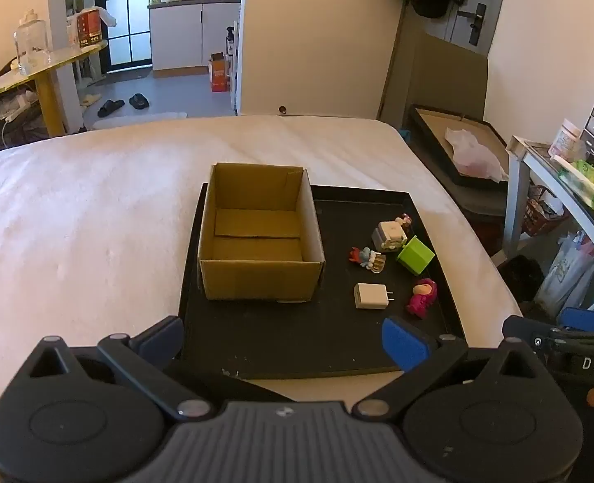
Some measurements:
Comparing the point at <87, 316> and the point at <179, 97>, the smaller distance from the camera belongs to the point at <87, 316>.
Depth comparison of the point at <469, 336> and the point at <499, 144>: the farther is the point at <499, 144>.
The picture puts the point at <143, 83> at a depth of 217.4 cm.
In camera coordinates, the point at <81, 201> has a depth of 50.0 cm.
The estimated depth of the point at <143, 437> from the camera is 4.4 cm.
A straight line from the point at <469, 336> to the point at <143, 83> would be 282.7 cm long.
